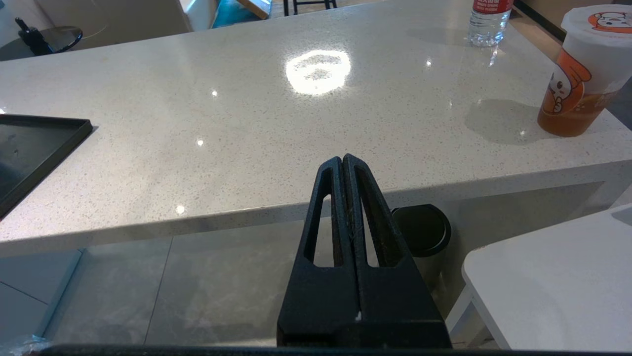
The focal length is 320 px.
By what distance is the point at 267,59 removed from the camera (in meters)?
0.64

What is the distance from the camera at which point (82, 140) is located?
0.53 meters

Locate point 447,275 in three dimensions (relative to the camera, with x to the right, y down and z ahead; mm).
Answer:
(431, 315, 1041)

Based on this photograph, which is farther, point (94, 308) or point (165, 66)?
point (94, 308)

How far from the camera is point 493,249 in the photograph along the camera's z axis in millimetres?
435

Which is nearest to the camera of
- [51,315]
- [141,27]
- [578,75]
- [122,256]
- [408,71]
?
[578,75]

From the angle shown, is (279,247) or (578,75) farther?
(279,247)

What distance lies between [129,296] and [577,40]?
4.785ft

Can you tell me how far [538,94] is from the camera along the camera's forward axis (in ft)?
1.60

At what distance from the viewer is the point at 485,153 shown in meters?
0.42

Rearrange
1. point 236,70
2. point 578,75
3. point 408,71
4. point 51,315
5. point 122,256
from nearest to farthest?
point 578,75
point 408,71
point 236,70
point 51,315
point 122,256

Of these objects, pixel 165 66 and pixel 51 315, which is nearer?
pixel 165 66

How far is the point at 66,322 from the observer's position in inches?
45.88

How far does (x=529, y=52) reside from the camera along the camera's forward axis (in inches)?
22.00

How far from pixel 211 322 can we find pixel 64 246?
2.592 ft

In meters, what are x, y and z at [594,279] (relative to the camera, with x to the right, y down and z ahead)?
(0.349, 0.124, 0.392)

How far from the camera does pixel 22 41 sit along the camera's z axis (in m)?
1.55

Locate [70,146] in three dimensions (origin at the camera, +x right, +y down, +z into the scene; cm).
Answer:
(-41.0, -5.6, 51.5)

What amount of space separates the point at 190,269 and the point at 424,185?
1115 mm

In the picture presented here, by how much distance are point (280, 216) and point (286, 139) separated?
0.419 ft

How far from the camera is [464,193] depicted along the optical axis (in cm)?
40.8

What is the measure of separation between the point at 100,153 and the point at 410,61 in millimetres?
553

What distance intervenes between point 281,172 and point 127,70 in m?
0.51
